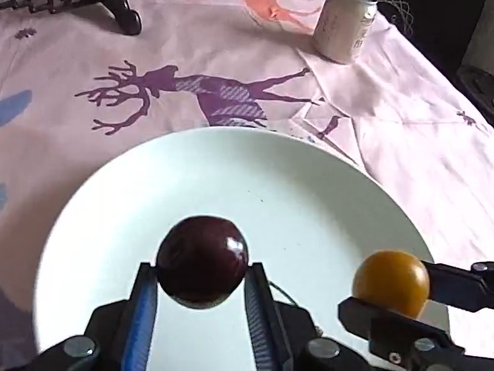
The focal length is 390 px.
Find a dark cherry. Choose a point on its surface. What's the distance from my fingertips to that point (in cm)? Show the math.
Where the fingertips would meet: pixel (198, 275), depth ≈ 13.1 cm
Dark cherry: pixel (204, 256), depth ≈ 11.5 cm
Forward = object depth − fingertip depth = 11.5 − 13.1 = -1.6 cm
Right of the fingertips ≈ 0.2 cm
Down from the fingertips ≈ -1.0 cm
Total distance = √(forward² + right² + down²) = √((-1.6)² + 0.2² + (-1.0)²) = 1.9 cm
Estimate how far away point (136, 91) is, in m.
0.349
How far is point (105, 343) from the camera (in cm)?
8.2
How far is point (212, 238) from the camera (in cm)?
11.7
